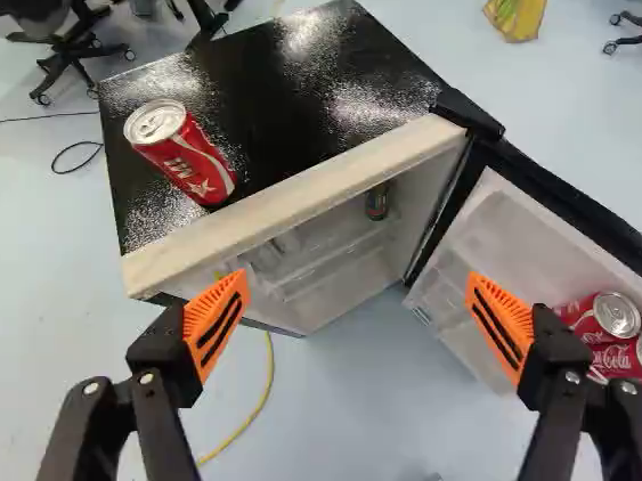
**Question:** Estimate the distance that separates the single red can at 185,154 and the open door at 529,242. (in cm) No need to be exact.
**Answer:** 44 cm

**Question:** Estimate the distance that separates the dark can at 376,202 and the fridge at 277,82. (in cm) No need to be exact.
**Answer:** 34 cm

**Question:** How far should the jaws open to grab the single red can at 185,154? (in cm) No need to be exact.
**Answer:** About 6 cm across.

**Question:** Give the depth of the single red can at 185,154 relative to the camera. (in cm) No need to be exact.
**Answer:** About 27 cm from the camera.

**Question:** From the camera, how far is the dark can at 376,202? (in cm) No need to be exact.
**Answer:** 66 cm.

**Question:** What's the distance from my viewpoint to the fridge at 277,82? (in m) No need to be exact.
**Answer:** The camera is 0.42 m from the fridge at 277,82.

